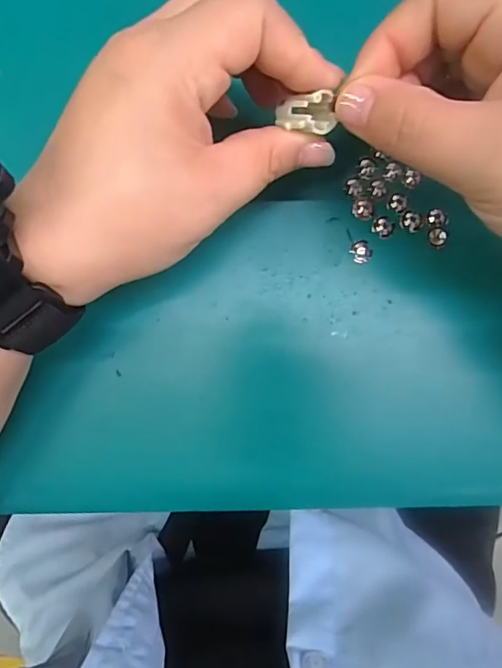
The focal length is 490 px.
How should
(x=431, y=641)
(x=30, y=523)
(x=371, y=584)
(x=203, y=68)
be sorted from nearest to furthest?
(x=203, y=68) < (x=431, y=641) < (x=371, y=584) < (x=30, y=523)

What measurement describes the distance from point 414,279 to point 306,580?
0.519 feet

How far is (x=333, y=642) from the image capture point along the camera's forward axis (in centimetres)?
21.8

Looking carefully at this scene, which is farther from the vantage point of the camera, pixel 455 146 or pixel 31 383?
pixel 31 383

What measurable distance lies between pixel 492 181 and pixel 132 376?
0.543 ft

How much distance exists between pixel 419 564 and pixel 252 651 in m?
0.091

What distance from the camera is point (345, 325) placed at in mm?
230

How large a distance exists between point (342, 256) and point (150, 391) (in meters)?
0.111

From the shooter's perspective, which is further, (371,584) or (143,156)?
(371,584)

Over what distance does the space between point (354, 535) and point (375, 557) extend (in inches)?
0.66

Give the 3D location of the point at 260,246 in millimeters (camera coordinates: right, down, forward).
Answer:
(4, -41, 229)

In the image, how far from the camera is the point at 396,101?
153mm

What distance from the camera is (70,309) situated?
6.97 inches

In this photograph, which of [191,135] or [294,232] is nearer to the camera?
[191,135]

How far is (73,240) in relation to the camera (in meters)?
0.157

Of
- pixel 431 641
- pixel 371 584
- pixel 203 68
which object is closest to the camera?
pixel 203 68

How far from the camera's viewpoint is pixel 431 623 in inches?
8.35

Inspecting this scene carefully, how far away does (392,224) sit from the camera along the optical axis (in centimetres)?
23.2

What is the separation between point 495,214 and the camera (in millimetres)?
153

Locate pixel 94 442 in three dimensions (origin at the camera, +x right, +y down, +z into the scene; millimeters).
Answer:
(-75, 52, 234)

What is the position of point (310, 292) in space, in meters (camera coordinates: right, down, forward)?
(0.028, -0.020, 0.230)

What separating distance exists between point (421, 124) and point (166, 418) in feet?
0.542

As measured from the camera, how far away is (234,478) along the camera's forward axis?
242 mm
